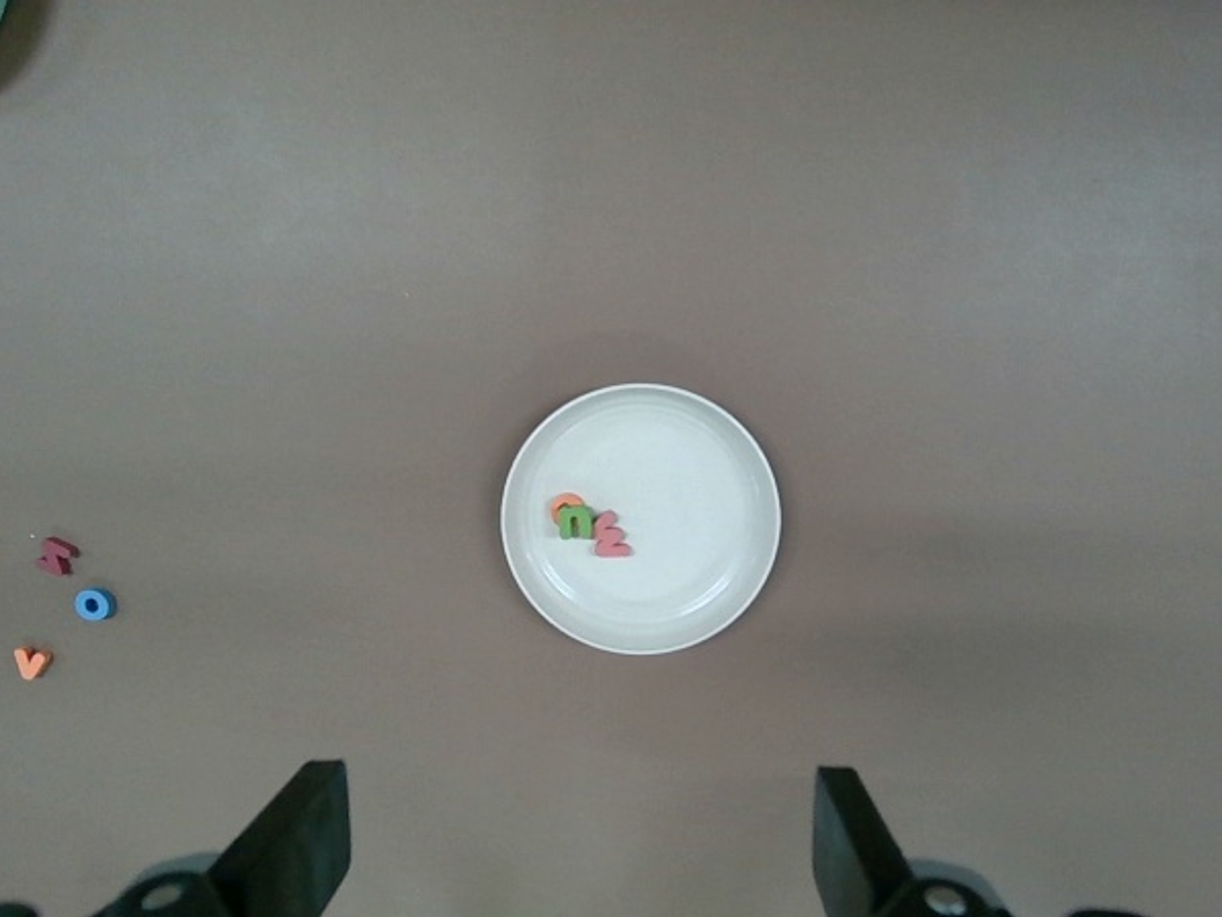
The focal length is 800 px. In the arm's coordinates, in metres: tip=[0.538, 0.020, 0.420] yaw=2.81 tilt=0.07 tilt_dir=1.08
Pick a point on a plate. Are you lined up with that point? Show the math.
Plate: at (650, 452)
Going straight down, the gripper lands at: (626, 471)
Gap right in the picture: about 0.018 m
Gap up in the picture: about 0.013 m
Picture right, in the arm's axes = (cos(yaw), sin(yaw)) = (cos(2.81), sin(2.81)) = (-0.946, 0.326)
Picture up, in the arm's axes = (-sin(yaw), cos(yaw)) = (-0.326, -0.946)
Move = gap right * picture right + gap up * picture up = 0.018 * (-0.946, 0.326) + 0.013 * (-0.326, -0.946) = (-0.021, -0.006) m
New position = tip + move = (0.538, 0.020) + (-0.021, -0.006) = (0.517, 0.014) m
Length of the move = sqrt((-0.021)^2 + (-0.006)^2) = 0.022 m
Lined up (within 0.02 m)? 0.022 >= 0.02, so no
